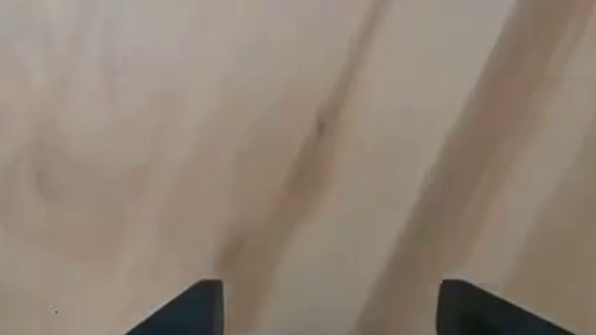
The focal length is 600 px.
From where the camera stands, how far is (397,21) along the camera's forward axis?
21.9cm

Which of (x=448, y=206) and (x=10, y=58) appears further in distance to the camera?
(x=448, y=206)

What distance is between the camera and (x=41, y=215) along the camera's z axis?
0.701 feet

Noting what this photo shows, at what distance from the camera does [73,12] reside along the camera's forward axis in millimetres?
207

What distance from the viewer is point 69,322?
0.219m

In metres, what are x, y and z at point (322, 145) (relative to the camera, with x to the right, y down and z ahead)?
(0.009, -0.008, 0.221)

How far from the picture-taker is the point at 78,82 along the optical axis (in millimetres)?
210

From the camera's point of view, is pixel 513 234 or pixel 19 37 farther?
pixel 513 234

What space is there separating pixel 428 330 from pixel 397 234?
4.1 centimetres

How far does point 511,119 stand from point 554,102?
0.017 metres

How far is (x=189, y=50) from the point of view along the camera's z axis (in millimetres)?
213

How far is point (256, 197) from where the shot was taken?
0.221 m

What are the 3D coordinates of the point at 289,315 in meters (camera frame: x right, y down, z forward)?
(-0.003, 0.057, 0.227)

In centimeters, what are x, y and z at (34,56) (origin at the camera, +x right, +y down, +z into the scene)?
(-9.2, -3.9, 20.8)

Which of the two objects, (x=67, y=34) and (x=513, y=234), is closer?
(x=67, y=34)

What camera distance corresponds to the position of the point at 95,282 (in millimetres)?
218

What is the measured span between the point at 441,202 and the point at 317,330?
0.222ft

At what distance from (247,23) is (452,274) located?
12.1 cm

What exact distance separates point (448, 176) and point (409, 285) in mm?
44

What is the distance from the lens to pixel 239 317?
22.5 centimetres

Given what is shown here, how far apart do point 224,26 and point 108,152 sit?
0.061m
